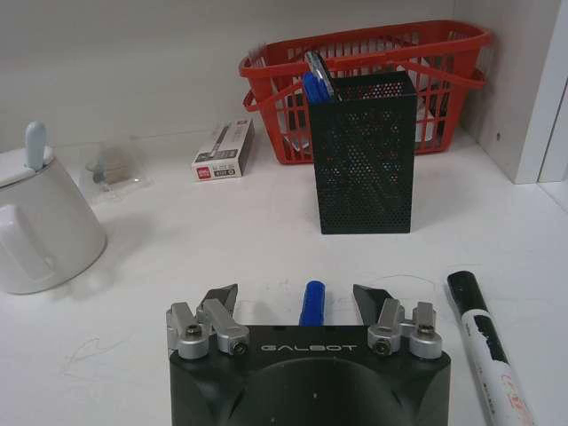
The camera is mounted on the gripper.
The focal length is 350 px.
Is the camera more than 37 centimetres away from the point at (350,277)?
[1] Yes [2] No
2

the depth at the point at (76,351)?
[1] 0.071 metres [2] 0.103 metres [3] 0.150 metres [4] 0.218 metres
4

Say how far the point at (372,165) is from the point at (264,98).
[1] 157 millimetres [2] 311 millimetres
1

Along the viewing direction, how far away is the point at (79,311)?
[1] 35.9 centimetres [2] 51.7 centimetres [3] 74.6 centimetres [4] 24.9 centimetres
4

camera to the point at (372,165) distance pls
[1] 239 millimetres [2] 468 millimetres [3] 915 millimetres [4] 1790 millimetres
1

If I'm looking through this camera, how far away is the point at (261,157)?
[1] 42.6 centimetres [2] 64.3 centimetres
1

